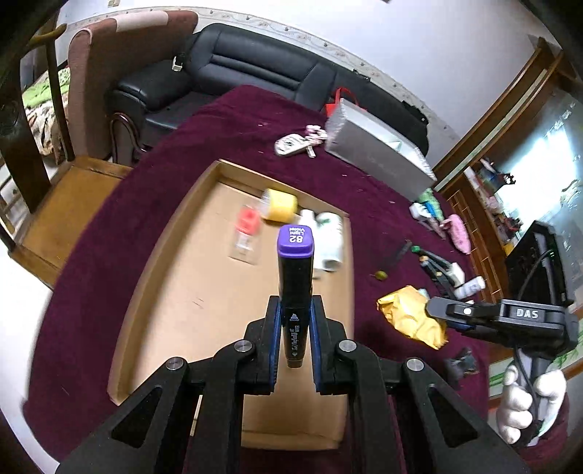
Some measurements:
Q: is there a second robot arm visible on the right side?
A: yes, another black robot arm reaches in from the right.
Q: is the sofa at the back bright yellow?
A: no, it's black
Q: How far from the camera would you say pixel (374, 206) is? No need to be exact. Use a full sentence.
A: Along the camera's viewing axis, pixel (374, 206) is 17 inches out.
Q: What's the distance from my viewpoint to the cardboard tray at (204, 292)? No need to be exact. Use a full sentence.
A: The camera depth at the cardboard tray at (204, 292) is 8 inches.
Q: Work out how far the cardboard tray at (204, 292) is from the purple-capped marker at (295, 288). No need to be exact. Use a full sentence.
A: The distance separating the cardboard tray at (204, 292) and the purple-capped marker at (295, 288) is roughly 6 inches.
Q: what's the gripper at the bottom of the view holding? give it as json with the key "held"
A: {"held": "a black tube-shaped item with a purple top"}
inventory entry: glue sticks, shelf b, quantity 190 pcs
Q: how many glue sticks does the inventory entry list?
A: 190 pcs
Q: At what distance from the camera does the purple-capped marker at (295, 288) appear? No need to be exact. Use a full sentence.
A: The purple-capped marker at (295, 288) lies at roughly 3 inches from the camera.
